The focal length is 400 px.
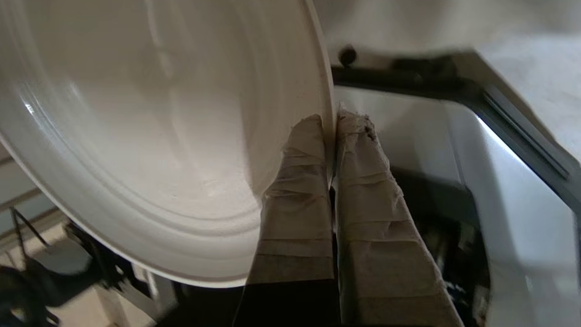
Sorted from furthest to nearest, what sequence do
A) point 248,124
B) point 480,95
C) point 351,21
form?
1. point 351,21
2. point 480,95
3. point 248,124

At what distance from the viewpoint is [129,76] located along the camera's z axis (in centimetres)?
20.2

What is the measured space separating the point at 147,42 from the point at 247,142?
0.07 m

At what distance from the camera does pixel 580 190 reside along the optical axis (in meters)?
0.39

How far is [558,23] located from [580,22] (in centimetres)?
2.4

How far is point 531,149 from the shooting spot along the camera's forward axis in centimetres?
38.6

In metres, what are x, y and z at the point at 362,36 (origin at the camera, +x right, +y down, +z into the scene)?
(0.125, -0.220, 0.678)

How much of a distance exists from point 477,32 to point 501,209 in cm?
29.4

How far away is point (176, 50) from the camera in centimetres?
18.4

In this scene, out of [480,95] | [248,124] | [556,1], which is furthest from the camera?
[556,1]

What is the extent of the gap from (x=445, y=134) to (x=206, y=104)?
29.9 cm

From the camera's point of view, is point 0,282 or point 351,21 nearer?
point 0,282

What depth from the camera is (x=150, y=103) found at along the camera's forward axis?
0.20 meters

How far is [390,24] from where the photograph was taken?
638mm

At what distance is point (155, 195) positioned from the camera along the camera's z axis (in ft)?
0.73

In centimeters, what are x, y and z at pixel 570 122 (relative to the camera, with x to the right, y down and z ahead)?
(40.1, -5.9, 55.7)

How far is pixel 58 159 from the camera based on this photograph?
216 millimetres

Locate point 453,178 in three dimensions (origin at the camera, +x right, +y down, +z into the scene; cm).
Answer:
(17.6, 1.6, 42.8)

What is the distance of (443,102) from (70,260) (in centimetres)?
51.2

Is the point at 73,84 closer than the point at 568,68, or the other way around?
the point at 73,84

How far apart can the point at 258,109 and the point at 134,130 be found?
0.269 feet

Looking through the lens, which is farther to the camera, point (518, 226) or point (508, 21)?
point (508, 21)

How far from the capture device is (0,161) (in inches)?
62.56
